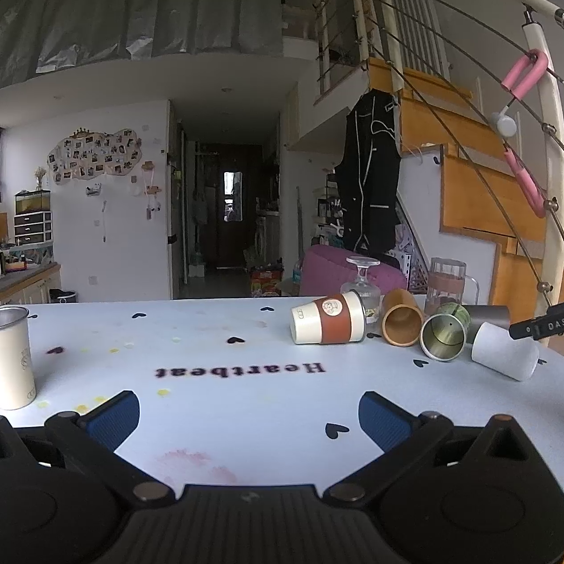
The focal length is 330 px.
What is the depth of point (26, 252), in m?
2.370
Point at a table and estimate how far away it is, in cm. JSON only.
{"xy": [204, 347], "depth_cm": 47.6}
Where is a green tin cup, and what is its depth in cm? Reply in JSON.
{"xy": [445, 333], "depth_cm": 43.9}
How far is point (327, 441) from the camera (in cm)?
28.0
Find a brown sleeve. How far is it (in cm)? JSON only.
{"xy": [327, 324], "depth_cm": 45.7}
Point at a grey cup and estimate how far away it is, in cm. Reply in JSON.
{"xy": [488, 315], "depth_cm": 44.2}
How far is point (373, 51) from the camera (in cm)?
102.4
